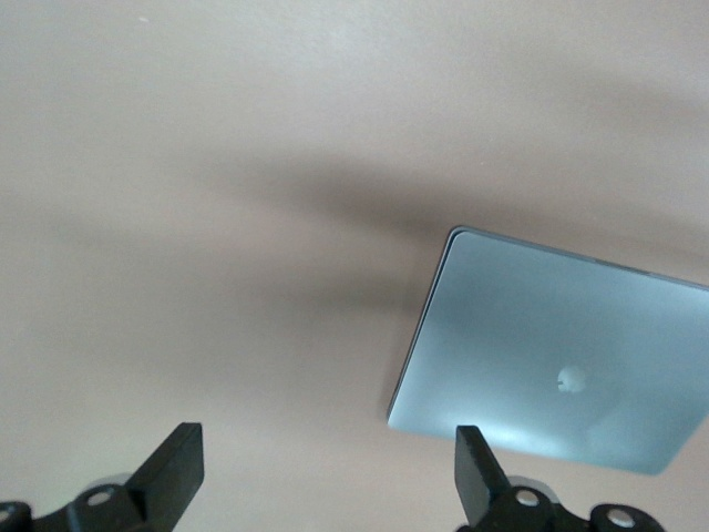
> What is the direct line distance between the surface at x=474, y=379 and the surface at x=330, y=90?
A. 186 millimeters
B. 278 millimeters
B
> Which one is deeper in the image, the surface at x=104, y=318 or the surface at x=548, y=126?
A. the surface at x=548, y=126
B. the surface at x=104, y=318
B
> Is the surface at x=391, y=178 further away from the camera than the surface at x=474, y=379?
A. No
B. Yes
A
